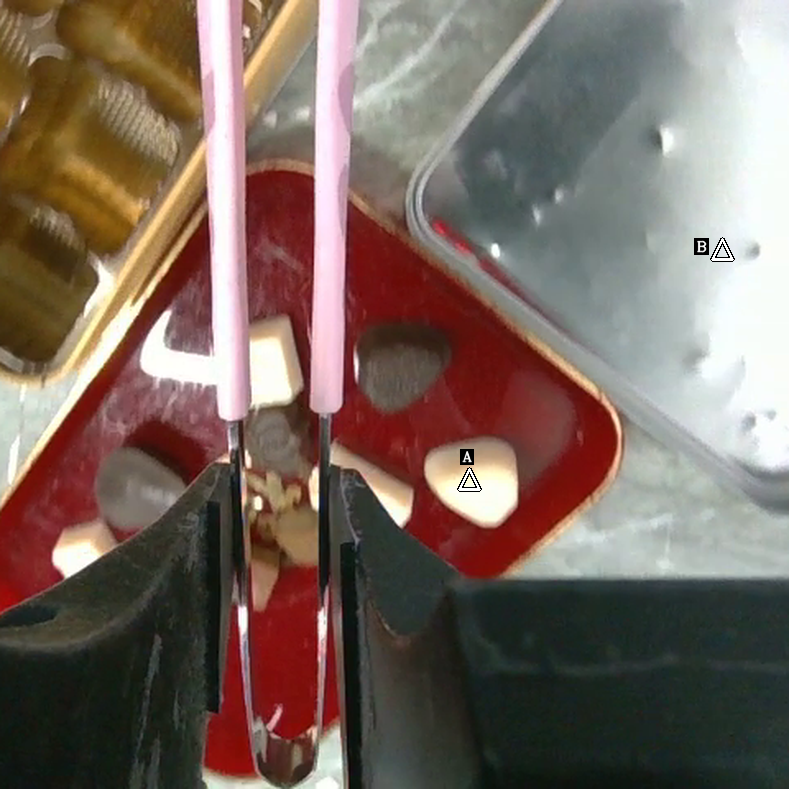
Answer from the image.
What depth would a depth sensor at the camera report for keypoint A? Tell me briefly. Measured from the camera, keypoint A is 25.5cm away.
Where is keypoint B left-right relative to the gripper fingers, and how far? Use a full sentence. Measured sideways from the fingers, the position of keypoint B is 14.0cm to the right.
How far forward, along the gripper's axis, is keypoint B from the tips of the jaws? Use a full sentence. Only counting the approach direction, keypoint B is forward of the fingertip plane by 10.5cm.
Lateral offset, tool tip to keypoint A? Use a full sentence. The sideways correction needed to align the end effector with keypoint A is 6.1cm to the right.
